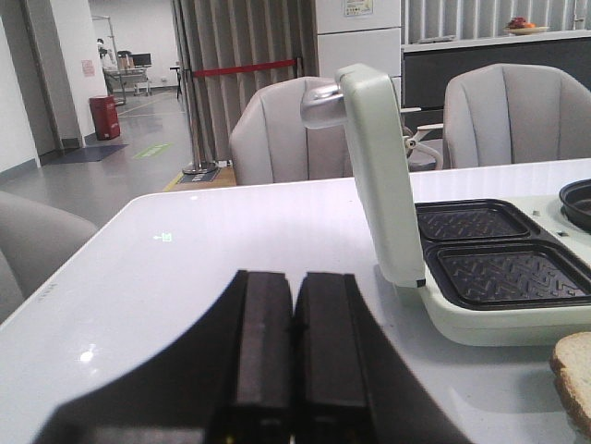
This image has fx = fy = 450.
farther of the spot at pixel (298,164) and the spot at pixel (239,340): spot at pixel (298,164)
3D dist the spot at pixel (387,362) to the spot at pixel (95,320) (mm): 498
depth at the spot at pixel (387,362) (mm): 81
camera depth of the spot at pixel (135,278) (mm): 594
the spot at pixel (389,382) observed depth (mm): 76
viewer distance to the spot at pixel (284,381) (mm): 78
